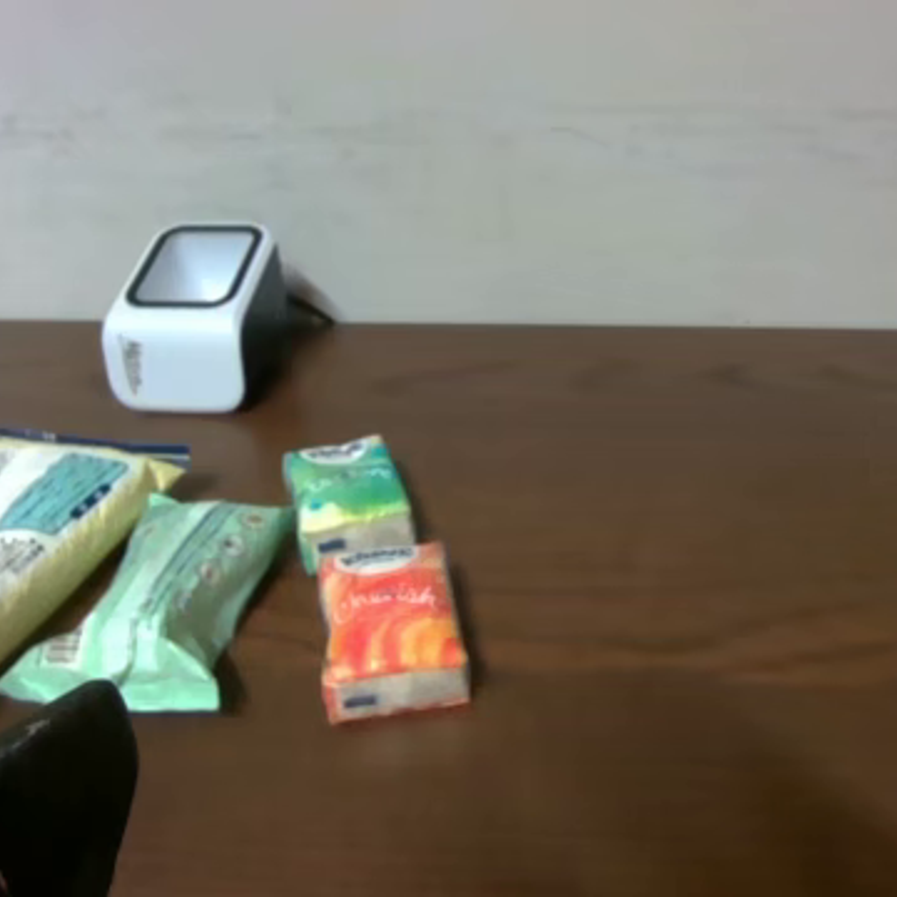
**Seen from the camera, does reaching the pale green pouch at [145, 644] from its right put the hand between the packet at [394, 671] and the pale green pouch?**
yes

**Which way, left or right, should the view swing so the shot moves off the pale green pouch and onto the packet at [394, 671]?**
right

